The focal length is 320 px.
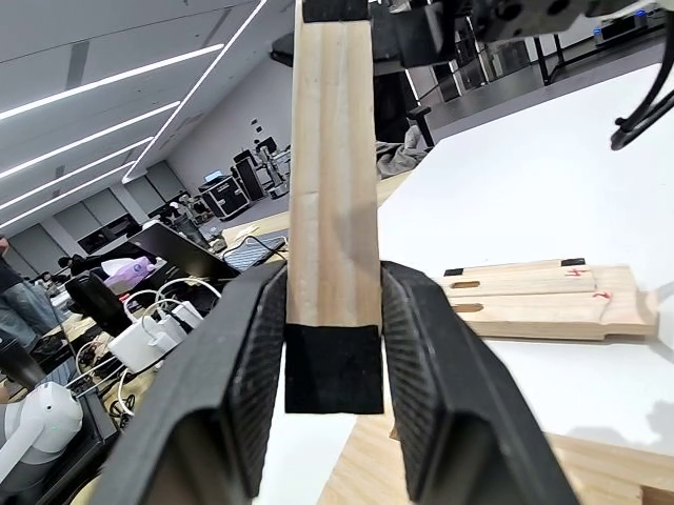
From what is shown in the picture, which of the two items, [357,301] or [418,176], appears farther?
[418,176]

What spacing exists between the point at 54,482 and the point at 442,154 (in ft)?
3.171

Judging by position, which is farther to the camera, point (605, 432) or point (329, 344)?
point (605, 432)

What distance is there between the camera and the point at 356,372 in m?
0.090

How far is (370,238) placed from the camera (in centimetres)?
9.7

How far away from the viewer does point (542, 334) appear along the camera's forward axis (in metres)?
0.260

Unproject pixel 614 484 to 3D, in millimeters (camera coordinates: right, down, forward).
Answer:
(136, 109, 153)

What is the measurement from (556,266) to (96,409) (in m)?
0.704

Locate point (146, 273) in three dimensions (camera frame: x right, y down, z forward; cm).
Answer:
(-64.4, 4.3, 109.8)

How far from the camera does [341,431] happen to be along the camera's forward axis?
0.284 meters

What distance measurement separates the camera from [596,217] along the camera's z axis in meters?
0.356

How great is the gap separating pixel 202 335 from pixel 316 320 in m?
0.036

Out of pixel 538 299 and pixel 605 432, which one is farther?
pixel 538 299

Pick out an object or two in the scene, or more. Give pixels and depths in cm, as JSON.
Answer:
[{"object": "leg", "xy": [332, 158], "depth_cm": 10.3}]

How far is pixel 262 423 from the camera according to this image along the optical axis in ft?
0.227

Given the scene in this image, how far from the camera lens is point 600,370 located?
22.2cm

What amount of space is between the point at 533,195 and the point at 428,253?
0.556 feet

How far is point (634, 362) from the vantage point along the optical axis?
0.709 ft
